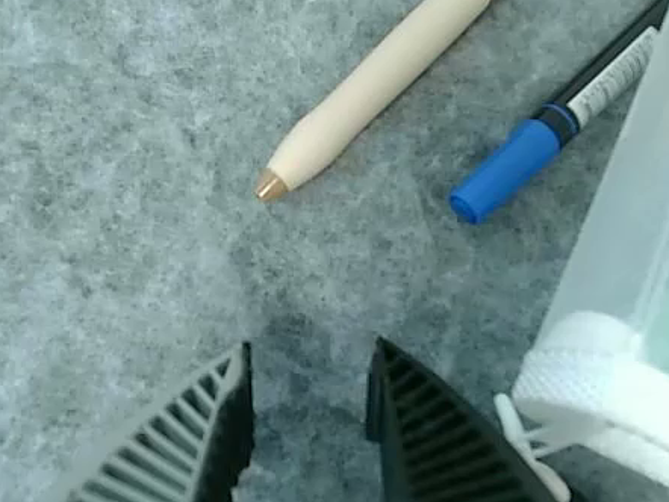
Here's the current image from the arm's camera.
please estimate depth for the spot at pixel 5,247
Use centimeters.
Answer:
14.0 centimeters.
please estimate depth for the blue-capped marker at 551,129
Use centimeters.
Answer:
14.1 centimeters.
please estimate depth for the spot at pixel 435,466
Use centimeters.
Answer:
9.9 centimeters.
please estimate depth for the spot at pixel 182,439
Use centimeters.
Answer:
10.2 centimeters.
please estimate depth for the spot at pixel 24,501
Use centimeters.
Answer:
13.1 centimeters.
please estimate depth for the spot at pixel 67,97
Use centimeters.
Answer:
14.7 centimeters.
